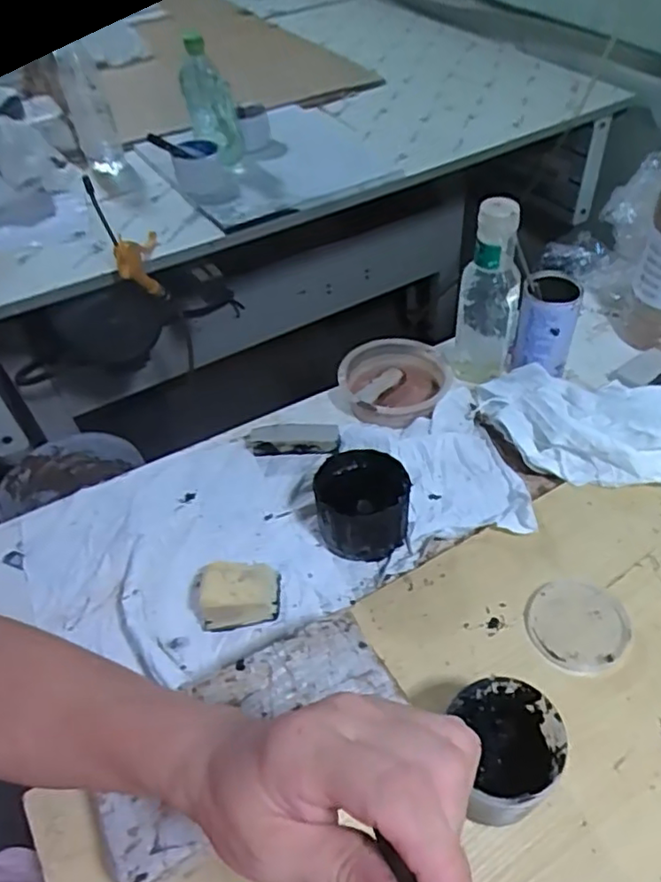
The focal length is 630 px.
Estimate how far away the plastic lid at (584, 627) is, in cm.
54.0
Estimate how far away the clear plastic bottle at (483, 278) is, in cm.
69.7
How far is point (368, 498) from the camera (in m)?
0.563
